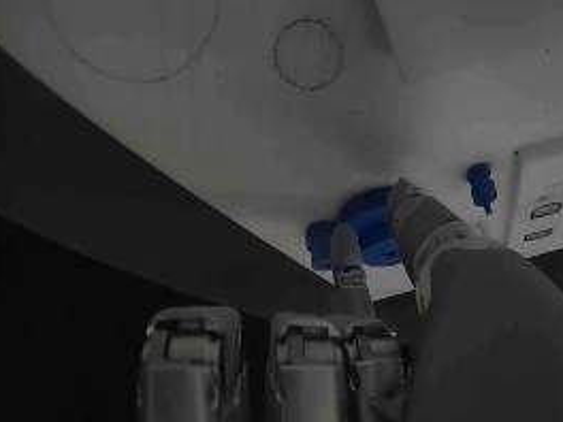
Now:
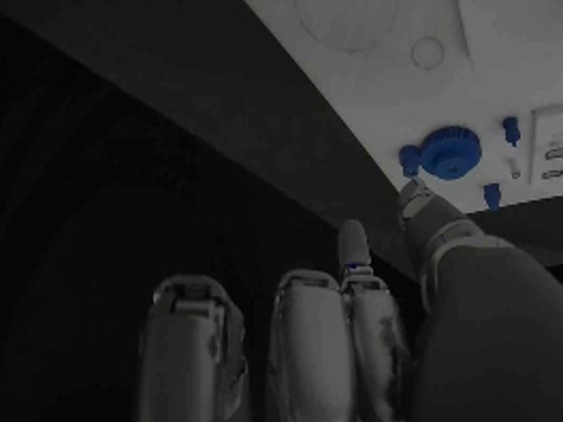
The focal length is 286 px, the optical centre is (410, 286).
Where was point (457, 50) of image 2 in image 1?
[374, 43]
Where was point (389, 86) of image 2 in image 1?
[257, 133]
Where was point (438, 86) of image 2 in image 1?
[347, 122]
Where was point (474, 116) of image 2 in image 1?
[427, 168]
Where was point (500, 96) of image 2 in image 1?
[463, 132]
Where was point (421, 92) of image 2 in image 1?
[318, 137]
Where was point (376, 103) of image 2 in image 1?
[245, 165]
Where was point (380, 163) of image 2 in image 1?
[284, 247]
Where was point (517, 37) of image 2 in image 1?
out of view
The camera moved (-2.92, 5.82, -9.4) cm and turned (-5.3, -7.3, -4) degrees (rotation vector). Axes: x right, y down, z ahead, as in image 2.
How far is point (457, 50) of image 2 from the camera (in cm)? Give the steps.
Match in image 1: (374, 43)
Lens distortion: too large to triangulate
Depth by eye ≈ 16.8 cm
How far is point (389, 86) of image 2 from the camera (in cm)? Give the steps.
Match in image 1: (257, 133)
Lens distortion: too large to triangulate
Depth by eye ≈ 19.5 cm
